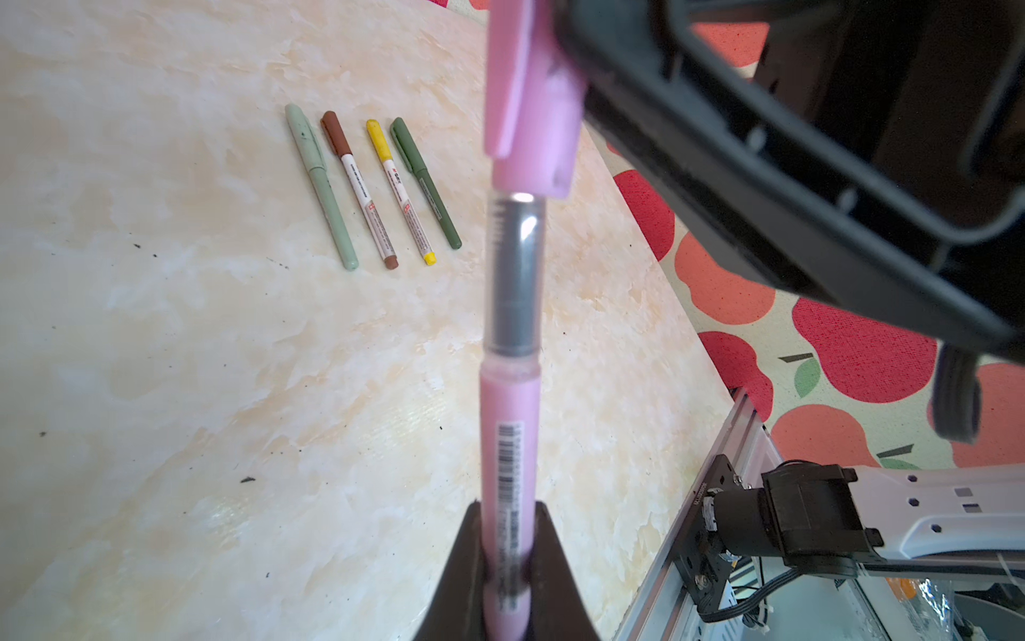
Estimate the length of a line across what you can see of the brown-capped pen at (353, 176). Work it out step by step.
True size ≈ 14.2 cm
Opposite edges: (326, 112), (393, 269)
Size in pixels = √((393 - 326)² + (269 - 112)²) = 171 px
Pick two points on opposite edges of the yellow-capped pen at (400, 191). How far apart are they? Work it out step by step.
True size ≈ 14.3 cm
Opposite edges: (370, 119), (431, 265)
Size in pixels = √((431 - 370)² + (265 - 119)²) = 158 px
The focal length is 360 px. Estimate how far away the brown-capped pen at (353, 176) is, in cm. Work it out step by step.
Depth = focal length × true size / size in pixels = 360 × 14.2 / 171 = 29.9 cm
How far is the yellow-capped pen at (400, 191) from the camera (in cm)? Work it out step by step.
Depth = focal length × true size / size in pixels = 360 × 14.3 / 158 = 32.6 cm
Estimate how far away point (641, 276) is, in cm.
58.4
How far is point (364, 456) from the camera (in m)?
0.230
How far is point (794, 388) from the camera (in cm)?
60.9
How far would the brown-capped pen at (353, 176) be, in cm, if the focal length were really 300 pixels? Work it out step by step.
Depth = focal length × true size / size in pixels = 300 × 14.2 / 171 = 24.9 cm
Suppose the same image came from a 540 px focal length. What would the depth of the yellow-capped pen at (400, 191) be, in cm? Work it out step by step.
Depth = focal length × true size / size in pixels = 540 × 14.3 / 158 = 48.9 cm
